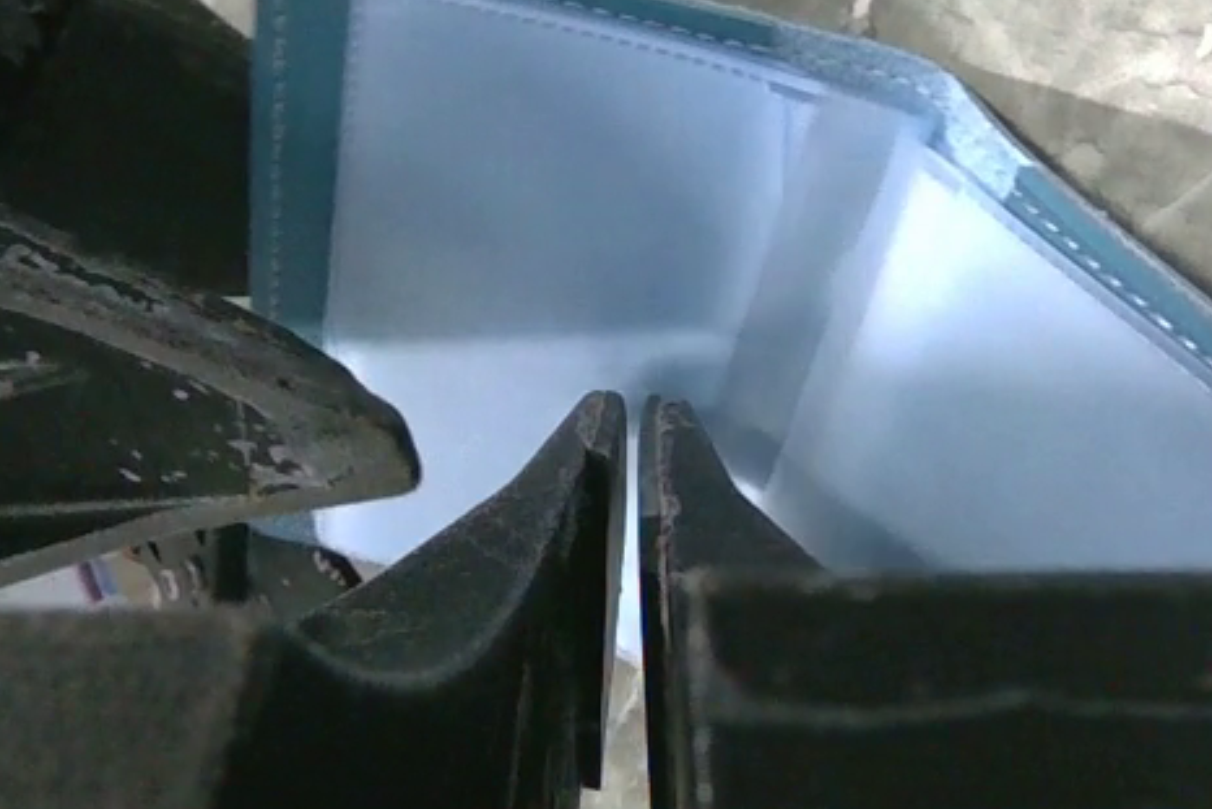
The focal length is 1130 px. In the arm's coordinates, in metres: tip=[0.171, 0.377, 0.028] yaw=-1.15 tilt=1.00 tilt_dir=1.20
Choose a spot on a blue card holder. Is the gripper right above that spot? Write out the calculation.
Blue card holder: at (622, 188)
Where the gripper would land: (635, 422)
Error right in the image ≈ 0.004 m
Error up in the image ≈ 0.032 m
Image right, in the arm's axes = (cos(yaw), sin(yaw)) = (cos(-1.15), sin(-1.15)) = (0.408, -0.913)
Image up, in the arm's axes = (-sin(yaw), cos(yaw)) = (0.913, 0.408)
Move = error right × image right + error up × image up = 0.004 × (0.408, -0.913) + 0.032 × (0.913, 0.408) = (0.031, 0.009) m
Goal = tip + move = (0.171, 0.377) + (0.031, 0.009) = (0.202, 0.386) m
Length of the move = √(0.031² + 0.009²) = 0.032 m
Lined up (within 0.02 m)? 0.032 ≥ 0.02, so no
